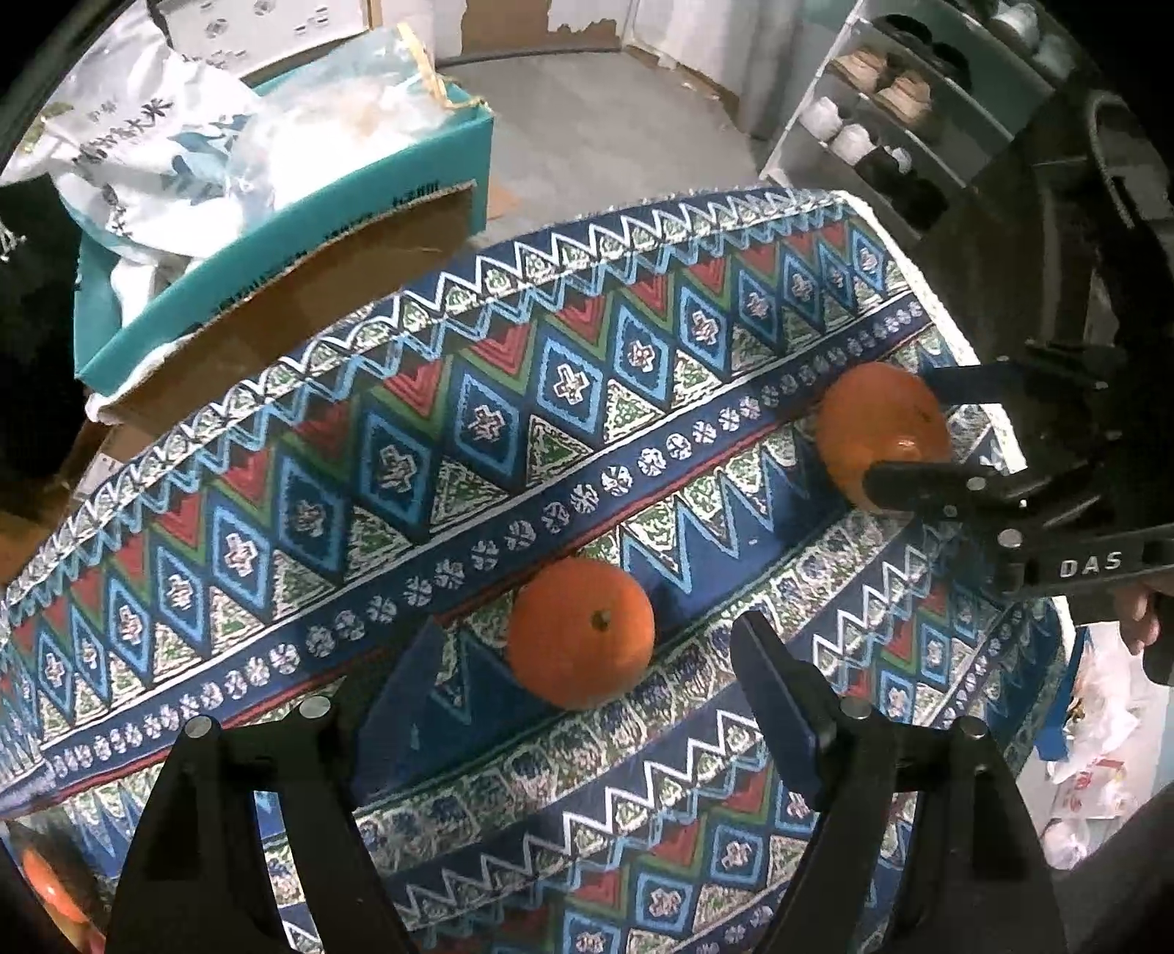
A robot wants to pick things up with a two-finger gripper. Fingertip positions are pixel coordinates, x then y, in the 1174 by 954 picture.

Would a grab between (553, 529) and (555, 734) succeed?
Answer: Yes

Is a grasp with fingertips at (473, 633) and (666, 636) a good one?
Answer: Yes

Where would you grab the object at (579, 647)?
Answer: [[542, 728], [602, 537]]

